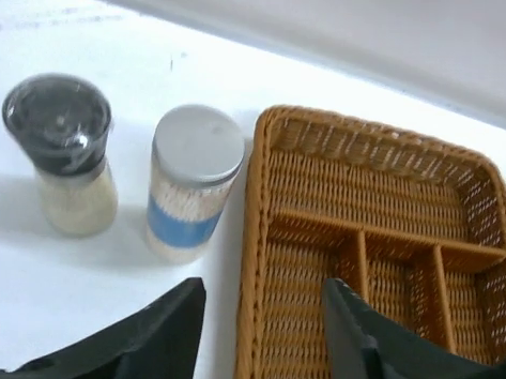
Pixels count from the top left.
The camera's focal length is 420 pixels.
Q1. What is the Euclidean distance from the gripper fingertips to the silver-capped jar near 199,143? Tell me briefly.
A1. 0.145 metres away.

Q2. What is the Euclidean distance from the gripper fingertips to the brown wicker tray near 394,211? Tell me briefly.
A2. 0.359 metres away.

